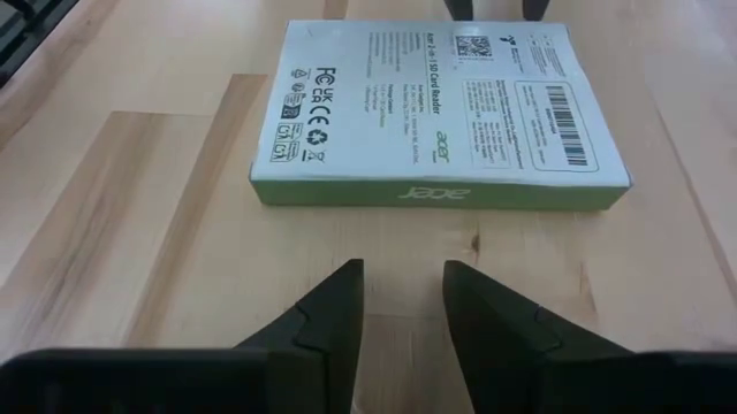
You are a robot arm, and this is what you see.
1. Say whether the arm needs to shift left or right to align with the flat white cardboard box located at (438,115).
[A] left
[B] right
B
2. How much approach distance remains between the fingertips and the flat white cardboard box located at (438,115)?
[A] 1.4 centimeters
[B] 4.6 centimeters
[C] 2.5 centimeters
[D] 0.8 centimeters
C
